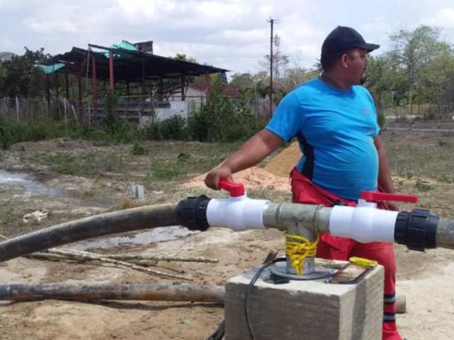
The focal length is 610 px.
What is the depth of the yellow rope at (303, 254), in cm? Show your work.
Opposite edges: (299, 235), (299, 276)
True size ~ 16.9 cm
Size in pixels = 276 - 235 = 41 px
Depth = focal length * true size / size in pixels = 610 * 16.9 / 41 = 251.4 cm
